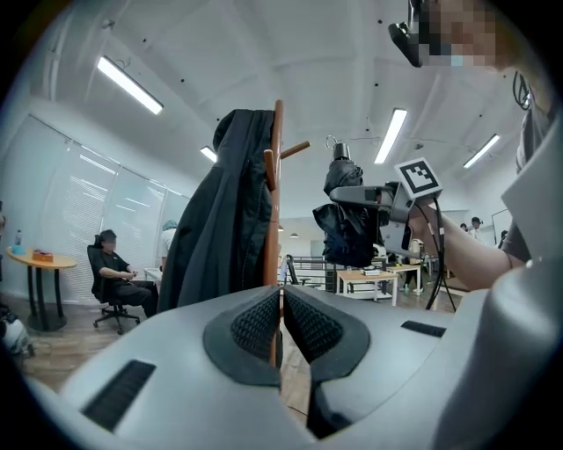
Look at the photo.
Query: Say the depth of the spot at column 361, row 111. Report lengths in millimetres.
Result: 1855 mm
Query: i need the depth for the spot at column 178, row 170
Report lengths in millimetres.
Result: 2772 mm
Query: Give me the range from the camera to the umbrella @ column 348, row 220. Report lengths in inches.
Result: 8.5 in
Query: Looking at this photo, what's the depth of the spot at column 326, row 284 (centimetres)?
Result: 312.6 cm
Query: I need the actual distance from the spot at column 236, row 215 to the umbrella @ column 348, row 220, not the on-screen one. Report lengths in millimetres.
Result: 232 mm
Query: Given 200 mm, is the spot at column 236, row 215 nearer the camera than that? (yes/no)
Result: no
